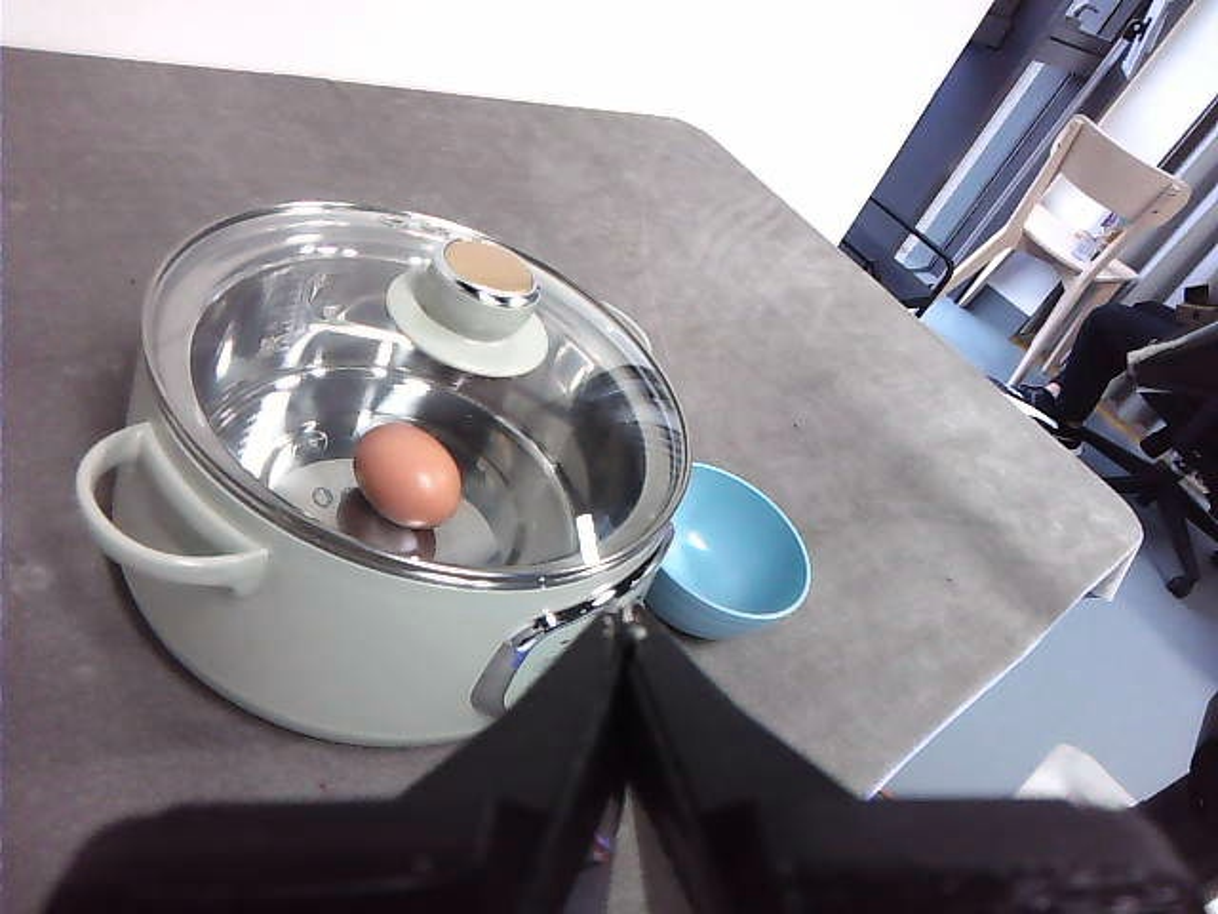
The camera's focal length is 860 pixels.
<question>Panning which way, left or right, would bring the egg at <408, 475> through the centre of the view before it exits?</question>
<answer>left</answer>
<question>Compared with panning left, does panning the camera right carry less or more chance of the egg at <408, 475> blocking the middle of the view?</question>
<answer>less</answer>
